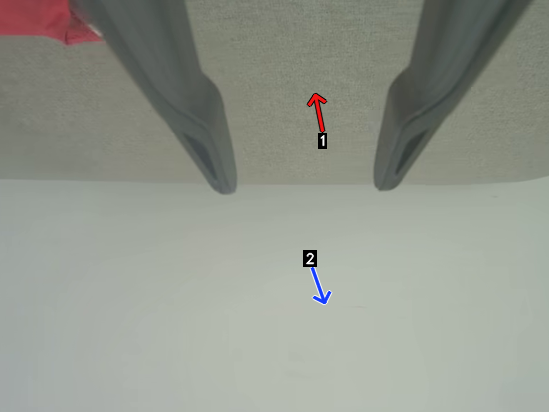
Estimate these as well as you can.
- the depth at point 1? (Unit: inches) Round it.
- Around 13 in.
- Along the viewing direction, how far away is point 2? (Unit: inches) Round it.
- Around 25 in.
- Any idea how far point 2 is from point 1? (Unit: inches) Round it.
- Around 16 in.
